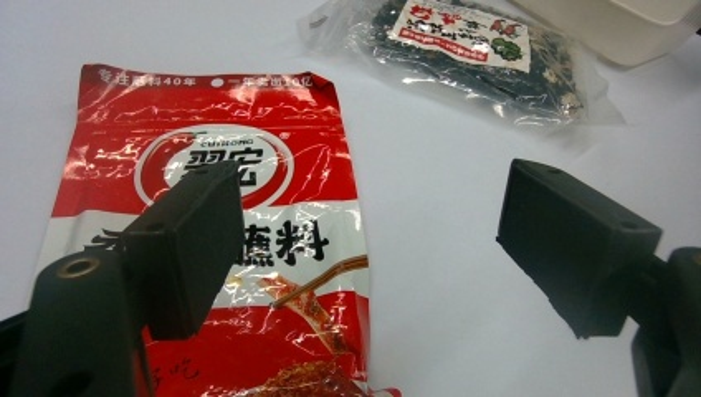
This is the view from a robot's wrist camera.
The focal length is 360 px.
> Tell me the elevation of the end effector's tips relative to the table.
0.091 metres
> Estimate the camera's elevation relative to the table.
0.172 metres
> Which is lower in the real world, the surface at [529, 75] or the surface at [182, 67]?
the surface at [182, 67]
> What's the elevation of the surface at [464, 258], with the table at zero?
0.000 metres
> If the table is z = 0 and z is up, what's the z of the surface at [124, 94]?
0.017 metres
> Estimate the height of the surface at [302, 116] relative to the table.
0.015 metres
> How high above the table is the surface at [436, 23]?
0.023 metres
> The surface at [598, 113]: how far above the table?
0.015 metres
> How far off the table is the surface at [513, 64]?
0.027 metres
